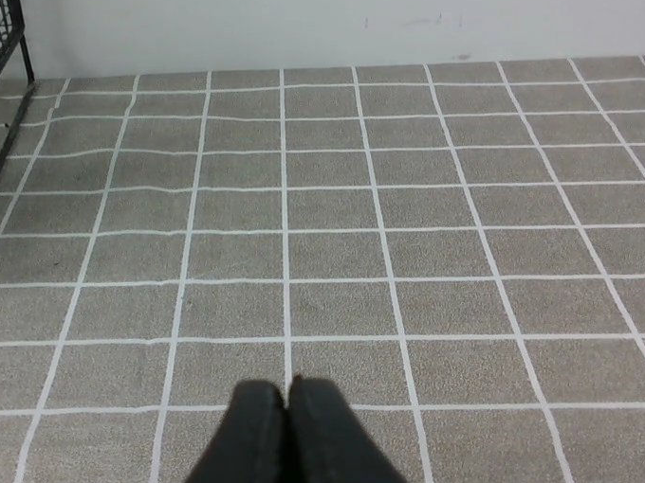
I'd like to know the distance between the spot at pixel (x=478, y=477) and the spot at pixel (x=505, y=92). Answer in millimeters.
approx 308 mm

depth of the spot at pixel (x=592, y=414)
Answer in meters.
Estimated at 0.337 m.

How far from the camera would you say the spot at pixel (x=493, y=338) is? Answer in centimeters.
Looks like 37.0 cm.

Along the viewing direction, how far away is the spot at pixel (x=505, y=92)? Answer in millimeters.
The camera is 554 mm from the spot at pixel (x=505, y=92).

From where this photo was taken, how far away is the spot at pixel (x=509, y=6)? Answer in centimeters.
Estimated at 57.0 cm.

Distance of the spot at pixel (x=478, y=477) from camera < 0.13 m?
No.

